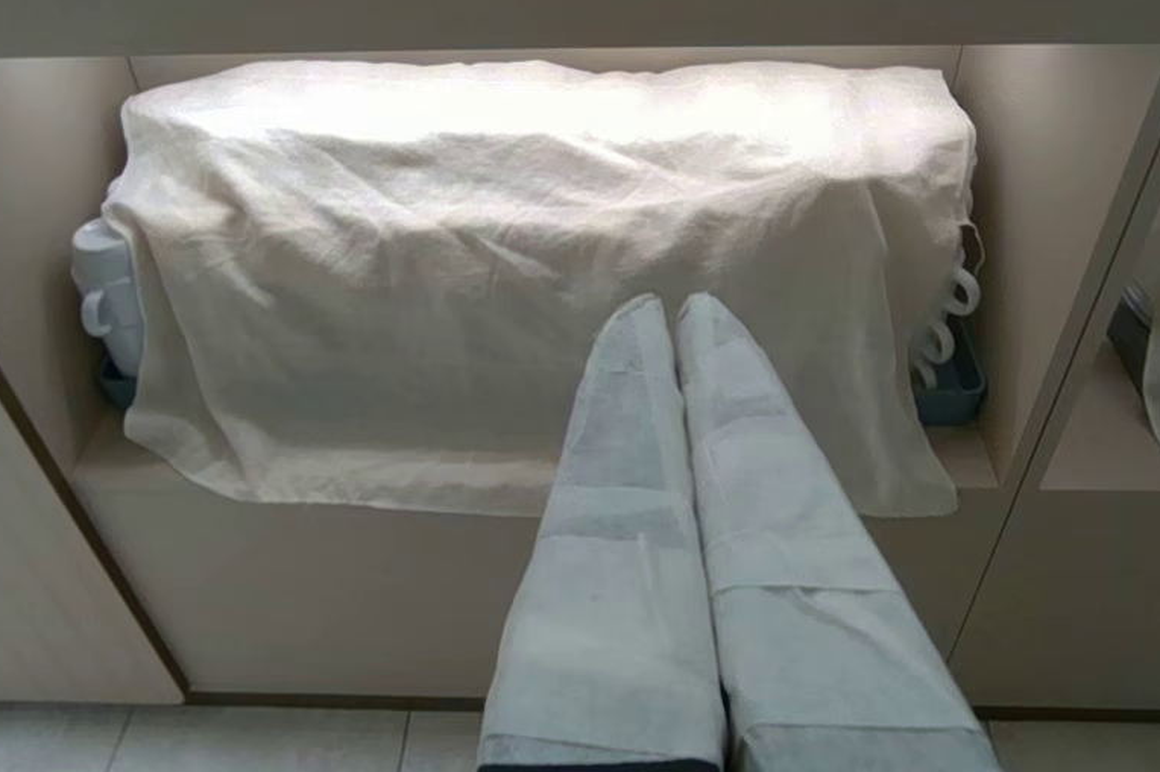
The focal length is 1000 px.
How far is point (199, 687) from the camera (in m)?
1.113
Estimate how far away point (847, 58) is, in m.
0.930
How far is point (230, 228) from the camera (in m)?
0.839
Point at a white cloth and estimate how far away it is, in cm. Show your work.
Location: (394, 222)
Endpoints: (140, 288), (949, 288)
Size in pixels = 949 - 140 = 809 px
Actual size ≈ 67.4 cm
Depth = focal length × actual size / size in pixels = 1000 × 67.4 / 809 = 83.3 cm
